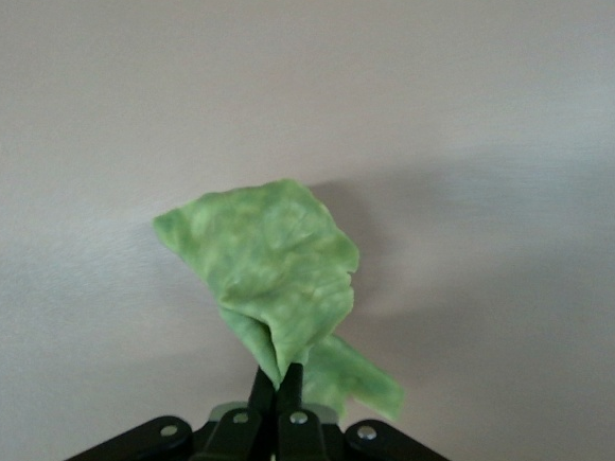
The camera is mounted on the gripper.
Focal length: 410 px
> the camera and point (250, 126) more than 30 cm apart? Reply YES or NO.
NO
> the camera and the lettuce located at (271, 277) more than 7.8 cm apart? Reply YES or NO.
YES
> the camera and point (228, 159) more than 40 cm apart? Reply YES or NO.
NO
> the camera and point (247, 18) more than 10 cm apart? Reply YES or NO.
YES
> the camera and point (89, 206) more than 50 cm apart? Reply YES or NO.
NO
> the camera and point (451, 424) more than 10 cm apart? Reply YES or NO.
YES
